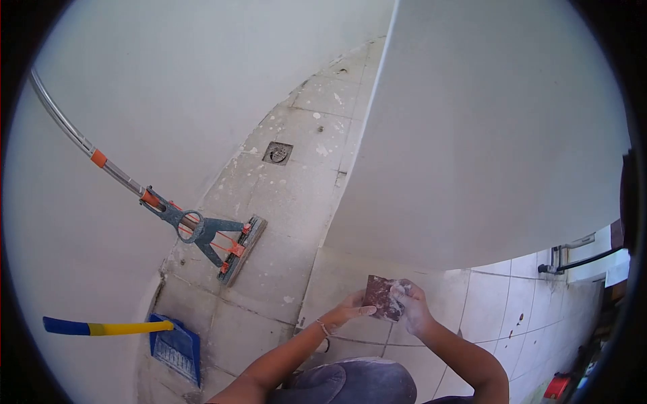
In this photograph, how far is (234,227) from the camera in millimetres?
602

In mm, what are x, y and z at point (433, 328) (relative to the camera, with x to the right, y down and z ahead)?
(226, 254, 313)

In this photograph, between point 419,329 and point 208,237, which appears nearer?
point 419,329

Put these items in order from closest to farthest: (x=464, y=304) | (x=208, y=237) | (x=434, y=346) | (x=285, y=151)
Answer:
(x=434, y=346) → (x=208, y=237) → (x=464, y=304) → (x=285, y=151)

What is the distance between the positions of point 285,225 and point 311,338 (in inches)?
18.01

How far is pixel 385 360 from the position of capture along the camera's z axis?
0.231 m

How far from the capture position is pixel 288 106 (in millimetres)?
966

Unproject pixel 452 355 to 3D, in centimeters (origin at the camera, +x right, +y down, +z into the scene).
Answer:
(27.2, 31.9, 27.3)

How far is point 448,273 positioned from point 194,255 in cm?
98.4

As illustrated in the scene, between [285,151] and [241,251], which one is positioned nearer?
[241,251]

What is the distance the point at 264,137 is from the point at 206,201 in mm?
386

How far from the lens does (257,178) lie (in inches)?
32.04

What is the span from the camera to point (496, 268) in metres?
0.621

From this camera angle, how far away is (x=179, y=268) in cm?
67.3

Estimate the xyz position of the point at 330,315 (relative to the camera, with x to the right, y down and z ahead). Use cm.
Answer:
(2.1, 24.2, 39.4)

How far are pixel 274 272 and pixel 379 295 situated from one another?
409mm

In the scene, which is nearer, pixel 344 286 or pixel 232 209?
pixel 344 286

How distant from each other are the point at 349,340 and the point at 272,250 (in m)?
0.412

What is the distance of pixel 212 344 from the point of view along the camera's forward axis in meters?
0.575

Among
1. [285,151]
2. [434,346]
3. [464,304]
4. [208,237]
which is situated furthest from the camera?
[285,151]

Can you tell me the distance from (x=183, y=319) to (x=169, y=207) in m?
0.569

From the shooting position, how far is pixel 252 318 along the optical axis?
618 mm

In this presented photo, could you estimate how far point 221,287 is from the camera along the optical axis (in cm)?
65.2
